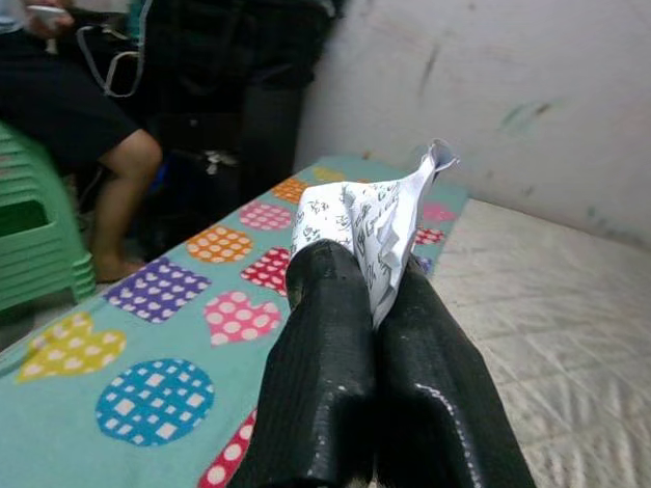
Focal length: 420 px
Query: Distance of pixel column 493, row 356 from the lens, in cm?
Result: 70.5 cm.
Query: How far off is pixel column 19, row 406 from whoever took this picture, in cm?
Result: 48.7 cm.
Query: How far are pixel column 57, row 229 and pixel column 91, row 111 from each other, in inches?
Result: 12.0 in.
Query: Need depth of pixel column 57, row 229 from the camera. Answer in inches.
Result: 41.2 in.
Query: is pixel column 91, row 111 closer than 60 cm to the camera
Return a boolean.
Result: False
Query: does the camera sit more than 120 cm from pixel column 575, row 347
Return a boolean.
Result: False
